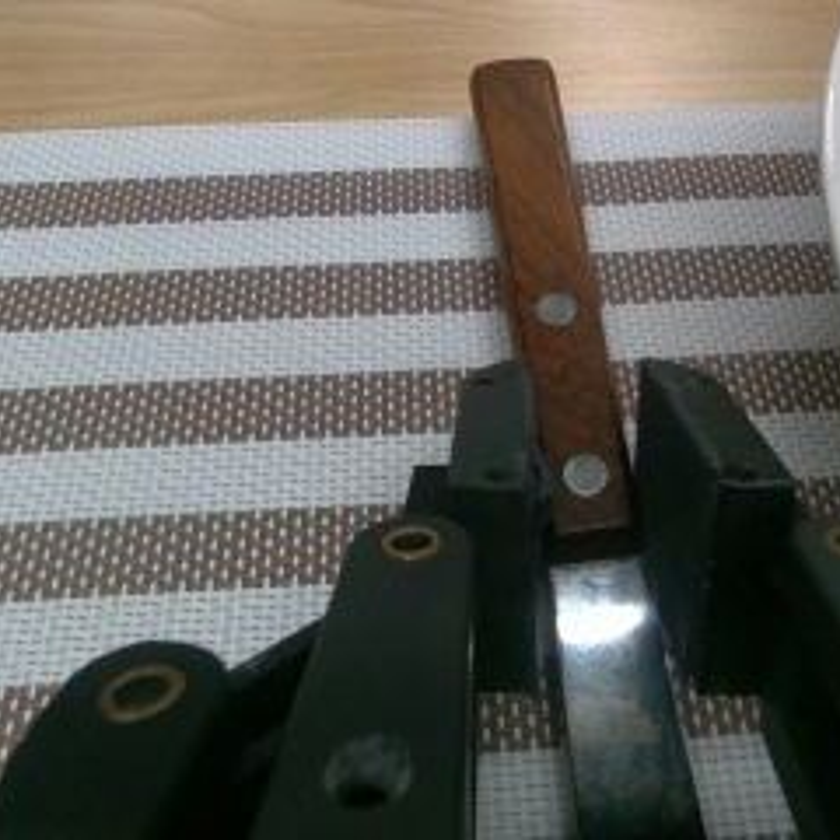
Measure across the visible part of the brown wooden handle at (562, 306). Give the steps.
Physical size ≈ 1.3 cm
Endpoints: (509, 316), (599, 300)
Size in the image = √((599 - 509)² + (316 - 300)²) = 91 px
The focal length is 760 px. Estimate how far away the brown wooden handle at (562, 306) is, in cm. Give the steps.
Depth = focal length × physical size / size in the image = 760 × 1.3 / 91 = 10.9 cm
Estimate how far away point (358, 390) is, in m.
0.12
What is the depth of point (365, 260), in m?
0.13
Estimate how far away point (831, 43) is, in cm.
19.8
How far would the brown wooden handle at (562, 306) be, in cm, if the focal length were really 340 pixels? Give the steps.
Depth = focal length × physical size / size in the image = 340 × 1.3 / 91 = 4.9 cm
